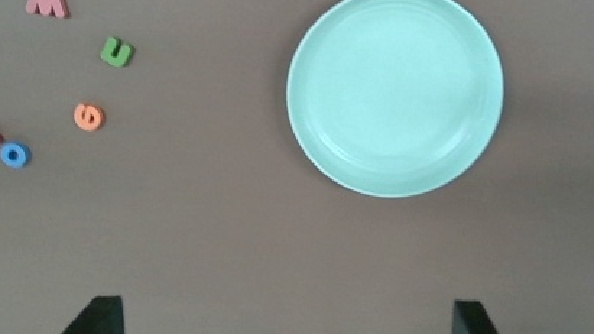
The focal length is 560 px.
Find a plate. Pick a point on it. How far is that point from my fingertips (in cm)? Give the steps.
Where the fingertips would meet: pixel (293, 312), depth ≈ 16.4 cm
Plate: pixel (395, 77), depth ≈ 53.0 cm
Forward = object depth - fingertip depth = 53.0 - 16.4 = 36.6 cm
Right of the fingertips ≈ 7.2 cm
Down from the fingertips ≈ -9.0 cm
Straight-line distance = √(forward² + right² + down²) = √(36.6² + 7.2² + (-9.0)²) = 38.4 cm
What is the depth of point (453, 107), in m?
0.54
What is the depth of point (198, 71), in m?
0.54
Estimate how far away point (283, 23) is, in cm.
52.3
